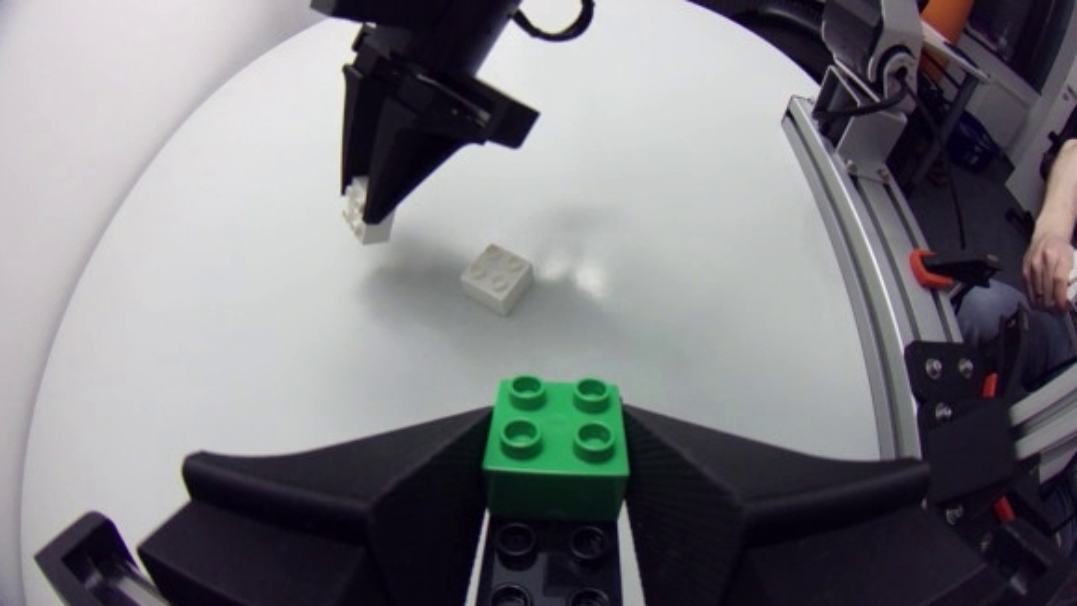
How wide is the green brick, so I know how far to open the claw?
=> 0.030 m
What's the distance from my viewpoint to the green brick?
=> 0.082 m
